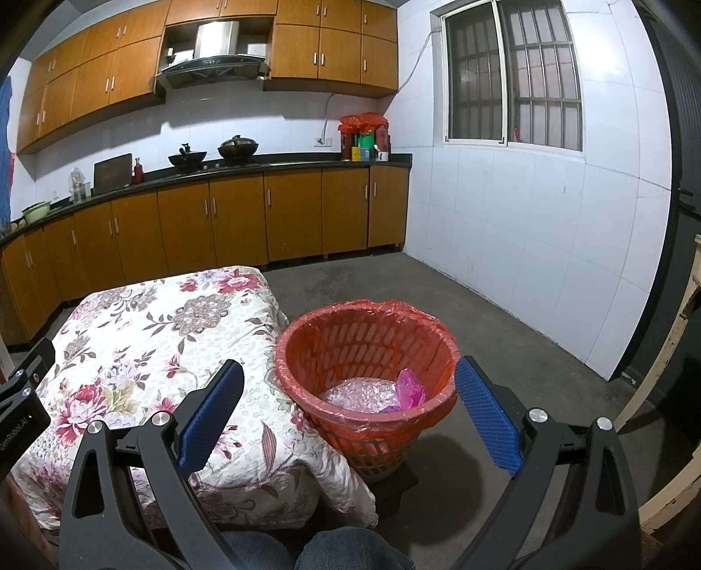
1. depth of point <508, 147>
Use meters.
about 1.262 m
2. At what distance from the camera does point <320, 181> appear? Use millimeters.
about 1823 mm
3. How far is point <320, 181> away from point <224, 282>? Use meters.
about 1.431 m
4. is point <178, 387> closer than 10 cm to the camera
no
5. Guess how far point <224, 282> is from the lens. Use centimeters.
about 59.6 cm
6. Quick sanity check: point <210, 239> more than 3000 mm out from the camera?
no
